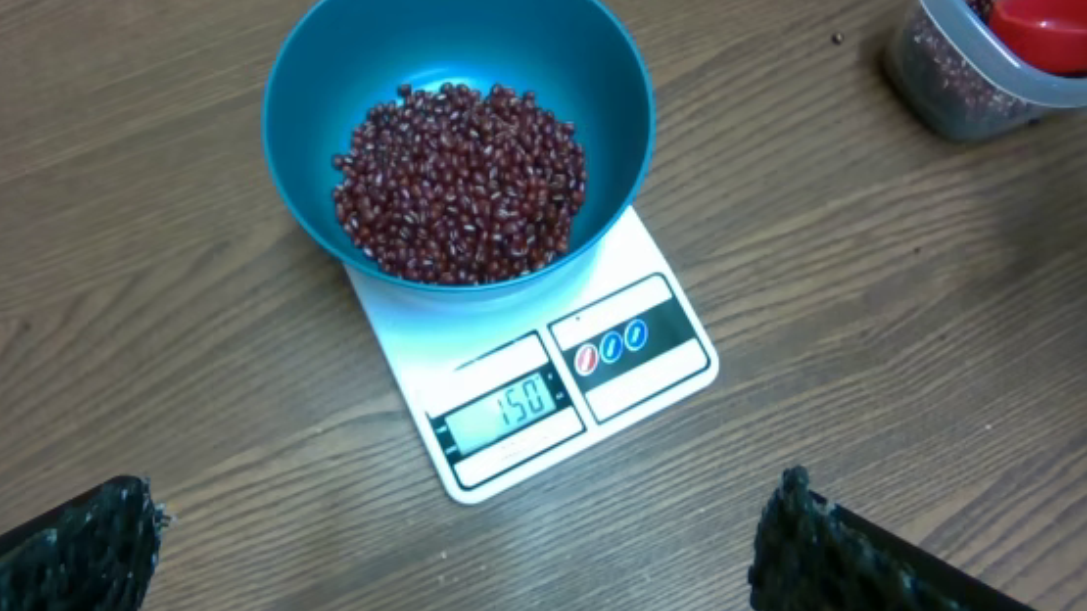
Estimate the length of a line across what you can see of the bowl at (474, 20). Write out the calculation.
True size ≈ 16.7 cm
Edges: (263, 122), (655, 122)
Size in pixels = 655 - 263 = 392 px
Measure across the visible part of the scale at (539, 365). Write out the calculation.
True size ≈ 15.2 cm
Edges: (401, 392), (664, 260)
Size in pixels = sqrt((664 - 401)^2 + (392 - 260)^2) = 294 px
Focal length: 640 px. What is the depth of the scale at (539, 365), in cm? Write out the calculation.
Depth = focal length * true size / size in pixels = 640 * 15.2 / 294 = 33.1 cm
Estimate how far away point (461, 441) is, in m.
0.31
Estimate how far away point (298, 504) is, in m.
0.32
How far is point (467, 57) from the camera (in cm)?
34.2
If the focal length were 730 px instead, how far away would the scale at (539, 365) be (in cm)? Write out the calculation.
Depth = focal length * true size / size in pixels = 730 * 15.2 / 294 = 37.7 cm
